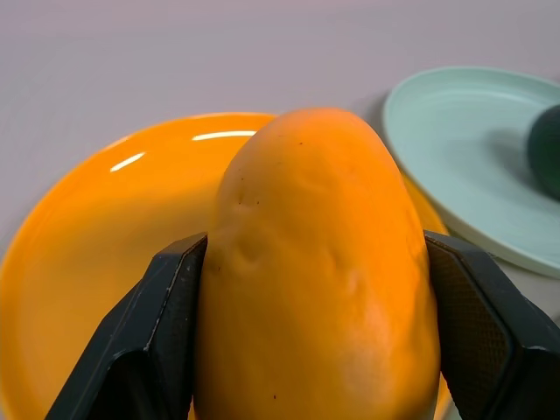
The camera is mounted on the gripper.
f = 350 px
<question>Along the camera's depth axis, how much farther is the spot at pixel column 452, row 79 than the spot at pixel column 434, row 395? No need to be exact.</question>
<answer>The depth gap between the spot at pixel column 434, row 395 and the farther spot at pixel column 452, row 79 is 21 cm.</answer>
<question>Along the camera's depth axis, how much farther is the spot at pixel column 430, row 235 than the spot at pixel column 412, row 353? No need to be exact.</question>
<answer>The depth gap between the spot at pixel column 412, row 353 and the farther spot at pixel column 430, row 235 is 2 cm.</answer>
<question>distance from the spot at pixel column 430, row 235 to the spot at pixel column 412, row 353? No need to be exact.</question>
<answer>The direct distance between the spot at pixel column 430, row 235 and the spot at pixel column 412, row 353 works out to 3 cm.</answer>
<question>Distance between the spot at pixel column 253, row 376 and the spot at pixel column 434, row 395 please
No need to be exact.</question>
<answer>The direct distance between the spot at pixel column 253, row 376 and the spot at pixel column 434, row 395 works out to 4 cm.</answer>
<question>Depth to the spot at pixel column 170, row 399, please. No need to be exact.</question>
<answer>The camera is separated from the spot at pixel column 170, row 399 by 6 cm.</answer>
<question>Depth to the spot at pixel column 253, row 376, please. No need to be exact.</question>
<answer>From the lens, the spot at pixel column 253, row 376 is about 6 cm away.</answer>
